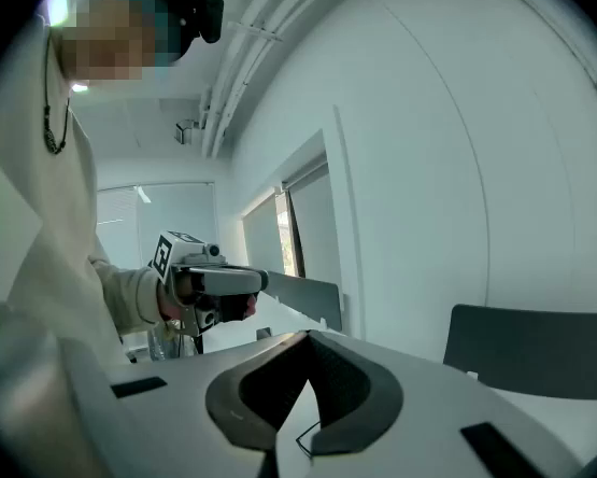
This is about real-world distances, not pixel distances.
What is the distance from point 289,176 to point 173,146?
2196mm

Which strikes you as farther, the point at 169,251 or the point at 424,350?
the point at 424,350

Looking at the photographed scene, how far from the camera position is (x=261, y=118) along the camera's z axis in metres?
1.451

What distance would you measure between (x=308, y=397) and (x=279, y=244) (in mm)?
1322

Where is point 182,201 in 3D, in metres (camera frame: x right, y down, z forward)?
(-1.683, -0.553, 2.063)

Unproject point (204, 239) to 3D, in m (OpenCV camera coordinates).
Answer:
(-1.370, -0.005, 2.197)

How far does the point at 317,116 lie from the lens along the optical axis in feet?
2.568

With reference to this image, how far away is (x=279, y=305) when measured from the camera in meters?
1.138

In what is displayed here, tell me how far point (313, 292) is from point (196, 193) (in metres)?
2.365

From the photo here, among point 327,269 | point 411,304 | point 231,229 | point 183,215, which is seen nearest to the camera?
point 411,304

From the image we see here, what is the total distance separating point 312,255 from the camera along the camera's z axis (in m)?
1.278

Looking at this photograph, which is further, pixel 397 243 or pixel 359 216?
pixel 359 216

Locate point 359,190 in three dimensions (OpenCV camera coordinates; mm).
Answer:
(255, -208, 637)

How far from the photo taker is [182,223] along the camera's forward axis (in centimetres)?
203.1

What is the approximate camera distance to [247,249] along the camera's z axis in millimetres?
2441

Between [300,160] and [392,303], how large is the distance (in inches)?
40.39

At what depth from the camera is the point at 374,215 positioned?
0.590 meters

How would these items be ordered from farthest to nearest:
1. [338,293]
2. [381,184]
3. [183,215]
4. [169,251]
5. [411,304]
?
1. [183,215]
2. [338,293]
3. [381,184]
4. [411,304]
5. [169,251]

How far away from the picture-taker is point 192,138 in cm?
214.4

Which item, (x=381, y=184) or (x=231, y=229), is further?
(x=231, y=229)

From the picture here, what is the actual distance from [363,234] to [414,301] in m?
0.331

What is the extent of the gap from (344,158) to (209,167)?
2.509 metres

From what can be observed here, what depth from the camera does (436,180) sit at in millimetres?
394
